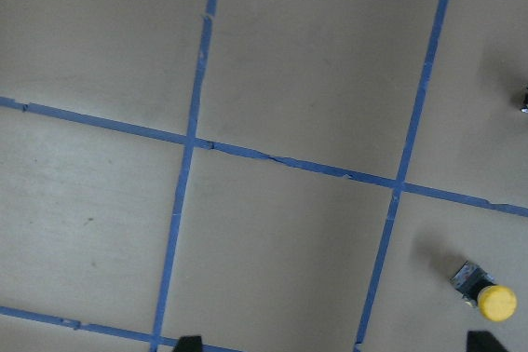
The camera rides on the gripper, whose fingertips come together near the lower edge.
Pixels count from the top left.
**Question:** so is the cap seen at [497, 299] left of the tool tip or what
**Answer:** No

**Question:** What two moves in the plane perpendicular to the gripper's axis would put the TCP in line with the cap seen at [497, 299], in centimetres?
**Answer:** Right by 18.4 centimetres / down by 8.1 centimetres

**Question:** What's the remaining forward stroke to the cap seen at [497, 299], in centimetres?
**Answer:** 26.7 centimetres

